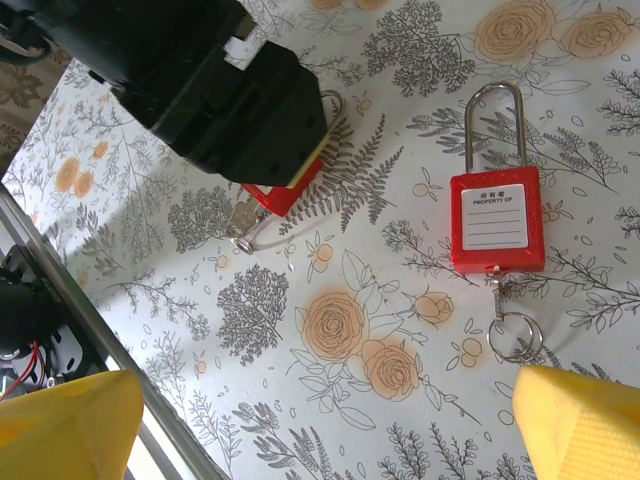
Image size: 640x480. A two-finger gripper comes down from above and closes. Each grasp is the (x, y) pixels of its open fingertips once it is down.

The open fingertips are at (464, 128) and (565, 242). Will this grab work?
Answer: No

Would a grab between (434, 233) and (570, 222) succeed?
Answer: Yes

